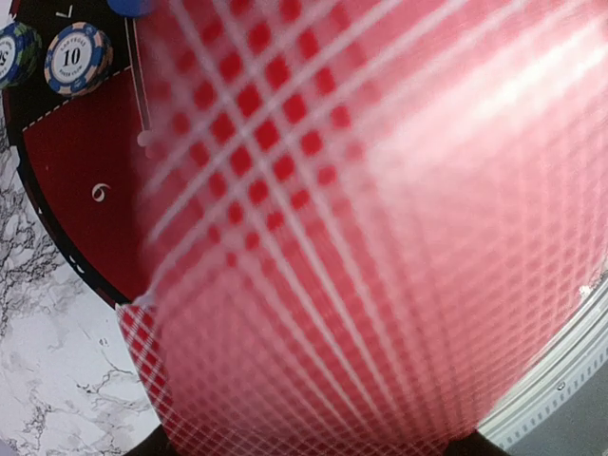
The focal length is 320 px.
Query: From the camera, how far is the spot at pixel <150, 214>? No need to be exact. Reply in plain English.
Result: The z-distance from the camera to the spot at pixel <150, 214> is 0.16 meters.
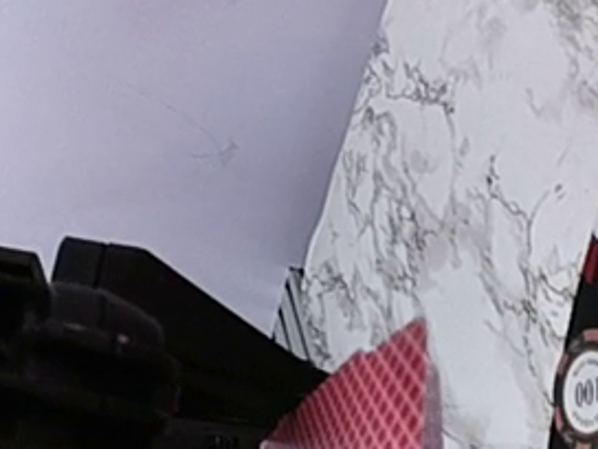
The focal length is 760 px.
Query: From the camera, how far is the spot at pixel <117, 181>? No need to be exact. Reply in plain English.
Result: The z-distance from the camera to the spot at pixel <117, 181> is 0.65 meters.
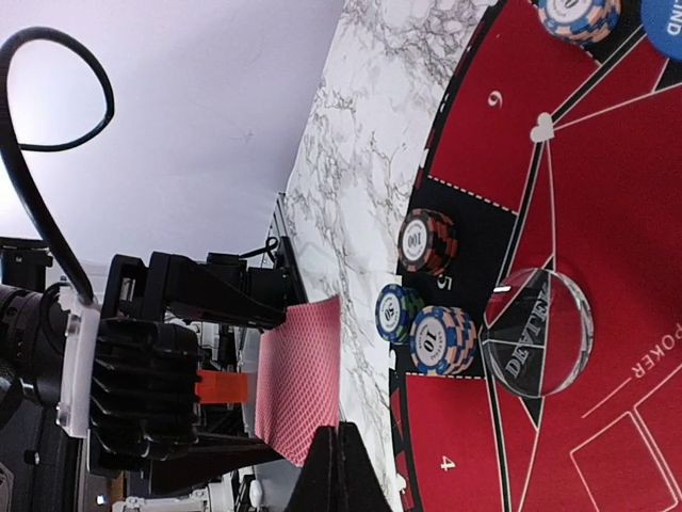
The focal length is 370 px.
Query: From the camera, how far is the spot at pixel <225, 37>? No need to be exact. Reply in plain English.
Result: The z-distance from the camera to the spot at pixel <225, 37> is 0.48 meters.
